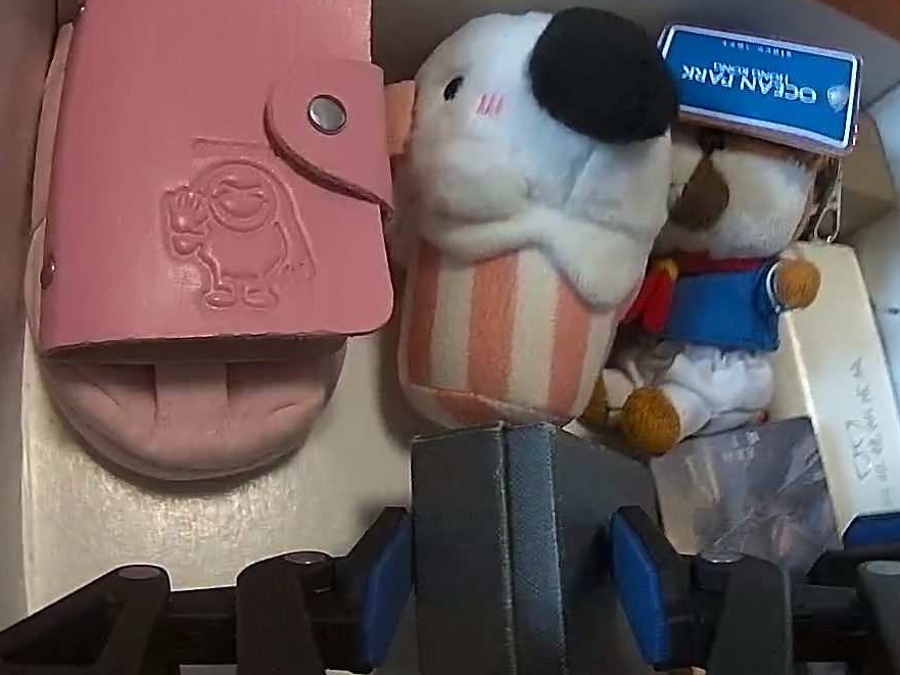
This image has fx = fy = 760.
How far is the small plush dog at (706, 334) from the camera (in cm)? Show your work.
True span ≈ 9.0 cm
Opposite edges: (670, 448), (768, 143)
Span in pixels = sqrt((768 - 670)^2 + (448 - 143)^2) = 320 px
Distance from the camera = focal length * true span / span in pixels = 760 * 9.0 / 320 = 21.4 cm
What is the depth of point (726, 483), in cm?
21.9
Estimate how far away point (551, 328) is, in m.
0.181
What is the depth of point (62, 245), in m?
0.132
